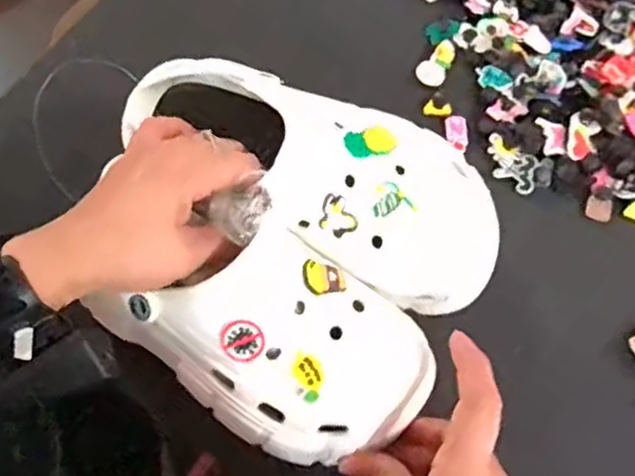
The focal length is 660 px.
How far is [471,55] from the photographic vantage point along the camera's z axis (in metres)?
0.567

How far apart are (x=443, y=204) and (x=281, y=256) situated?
0.102 metres

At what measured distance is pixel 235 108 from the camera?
462 millimetres

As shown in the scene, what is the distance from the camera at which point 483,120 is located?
1.764 feet

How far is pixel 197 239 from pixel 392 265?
0.114m

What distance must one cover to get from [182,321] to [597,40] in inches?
16.73

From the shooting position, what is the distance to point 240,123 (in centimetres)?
46.6

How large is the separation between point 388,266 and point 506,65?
0.832ft

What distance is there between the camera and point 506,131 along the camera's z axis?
0.532 metres

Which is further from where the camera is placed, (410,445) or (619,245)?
(619,245)

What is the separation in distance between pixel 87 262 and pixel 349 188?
152 mm

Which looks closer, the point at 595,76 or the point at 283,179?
the point at 283,179

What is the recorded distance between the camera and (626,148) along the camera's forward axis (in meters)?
0.522

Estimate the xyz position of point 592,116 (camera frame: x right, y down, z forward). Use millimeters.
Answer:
(205, -94, 539)

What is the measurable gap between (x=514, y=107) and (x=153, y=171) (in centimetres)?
32.0

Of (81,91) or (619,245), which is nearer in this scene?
(81,91)

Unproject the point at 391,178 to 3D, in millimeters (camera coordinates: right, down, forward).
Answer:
(41, -35, 391)

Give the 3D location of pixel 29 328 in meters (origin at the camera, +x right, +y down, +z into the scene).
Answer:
(-0.152, 0.048, 0.332)

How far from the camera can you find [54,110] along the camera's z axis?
1.493 feet

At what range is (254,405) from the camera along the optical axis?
0.374 m

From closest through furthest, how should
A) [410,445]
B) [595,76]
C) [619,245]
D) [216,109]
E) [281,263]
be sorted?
[281,263], [410,445], [216,109], [619,245], [595,76]

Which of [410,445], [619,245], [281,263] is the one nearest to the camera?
[281,263]

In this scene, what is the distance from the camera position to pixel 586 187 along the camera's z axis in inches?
20.52
